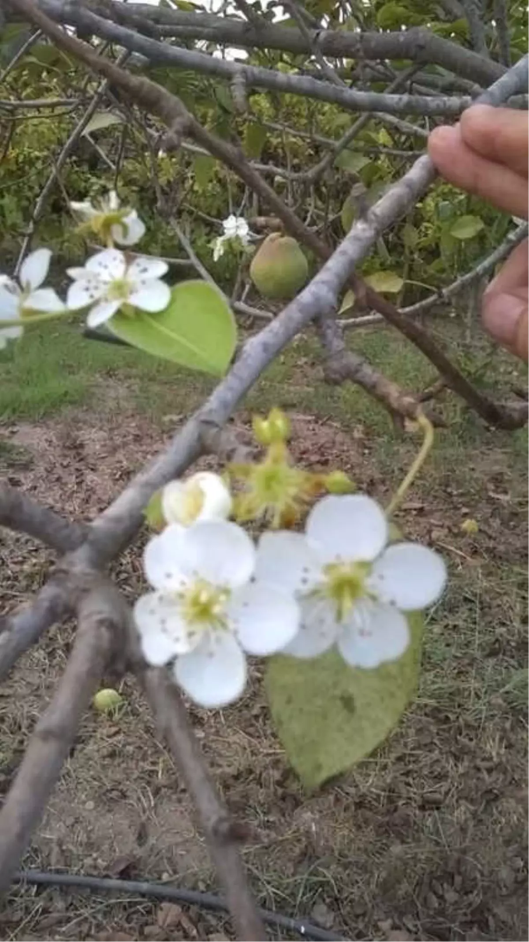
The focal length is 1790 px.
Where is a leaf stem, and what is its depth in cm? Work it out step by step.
Pixel: (414, 464)
Edges: (389, 516), (430, 422)
Size in pixels = √((430 - 389)² + (516 - 422)²) = 103 px
Real size ≈ 2.2 cm
Depth = focal length · real size / size in pixels = 1790 · 2.2 / 103 = 38.2 cm
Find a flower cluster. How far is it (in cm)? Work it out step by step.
Pixel: (276, 586)
Edges: (137, 600), (445, 575)
Size in pixels = √((445 - 137)² + (600 - 575)²) = 309 px
Real size ≈ 6.1 cm
Depth = focal length · real size / size in pixels = 1790 · 6.1 / 309 = 35.3 cm
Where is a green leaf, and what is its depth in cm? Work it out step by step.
Pixel: (339, 706)
Edges: (282, 740), (420, 657)
Size in pixels = √((420 - 282)² + (740 - 657)²) = 161 px
Real size ≈ 3.3 cm
Depth = focal length · real size / size in pixels = 1790 · 3.3 / 161 = 36.7 cm
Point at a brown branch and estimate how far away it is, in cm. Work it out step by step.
Pixel: (366, 376)
Edges: (319, 330), (439, 426)
Size in pixels = √((439 - 319)² + (426 - 330)²) = 154 px
Real size ≈ 3.6 cm
Depth = focal length · real size / size in pixels = 1790 · 3.6 / 154 = 41.8 cm
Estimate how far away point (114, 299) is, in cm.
41.9
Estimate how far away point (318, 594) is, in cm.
36.1
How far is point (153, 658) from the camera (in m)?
0.34
